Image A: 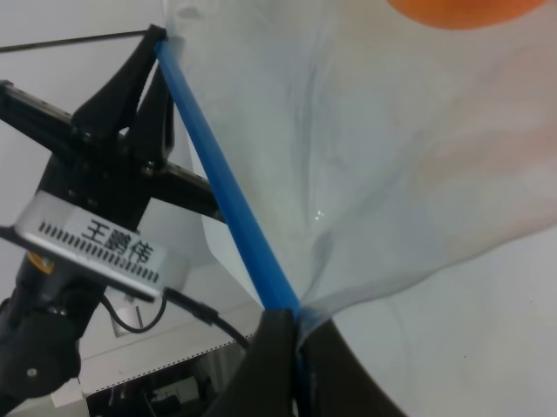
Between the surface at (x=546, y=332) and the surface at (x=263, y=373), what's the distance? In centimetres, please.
About 16.4 cm.
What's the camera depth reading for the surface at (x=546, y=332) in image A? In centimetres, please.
Depth: 20.9 cm.
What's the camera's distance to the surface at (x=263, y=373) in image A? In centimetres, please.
The surface at (x=263, y=373) in image A sits about 8.8 cm away.
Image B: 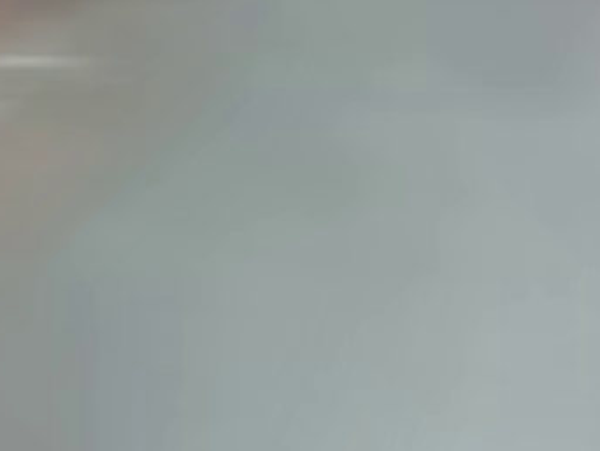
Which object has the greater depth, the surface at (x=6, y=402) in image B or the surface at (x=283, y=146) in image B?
Probably the surface at (x=6, y=402) in image B.
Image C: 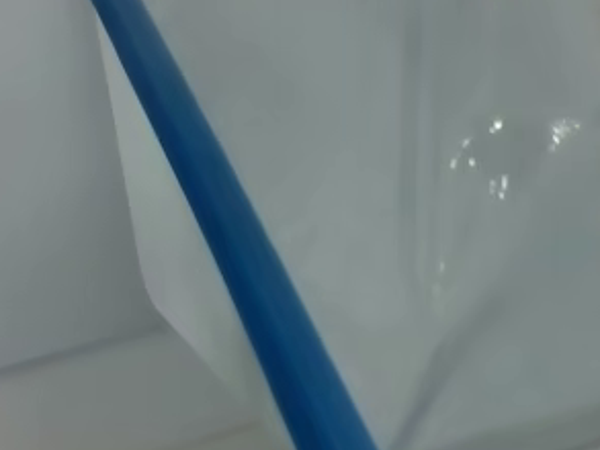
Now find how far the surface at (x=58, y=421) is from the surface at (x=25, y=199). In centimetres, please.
My estimate is 43.4 cm.
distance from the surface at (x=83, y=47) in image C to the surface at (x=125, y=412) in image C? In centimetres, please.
Best guess: 54.0 cm.
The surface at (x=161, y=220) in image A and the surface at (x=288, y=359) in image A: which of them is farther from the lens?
That's the surface at (x=161, y=220) in image A.
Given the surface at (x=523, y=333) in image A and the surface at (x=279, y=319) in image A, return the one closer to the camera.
The surface at (x=279, y=319) in image A is closer.
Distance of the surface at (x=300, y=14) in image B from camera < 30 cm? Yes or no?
Yes
